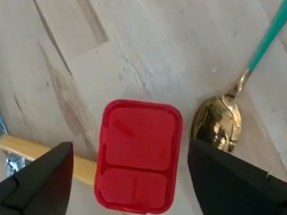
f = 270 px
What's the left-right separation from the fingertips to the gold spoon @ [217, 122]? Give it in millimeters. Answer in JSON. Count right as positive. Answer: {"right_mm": 77}
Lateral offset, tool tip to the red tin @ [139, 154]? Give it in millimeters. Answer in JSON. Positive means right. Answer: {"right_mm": 8}
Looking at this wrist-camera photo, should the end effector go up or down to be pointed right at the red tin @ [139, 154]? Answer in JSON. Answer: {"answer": "down"}
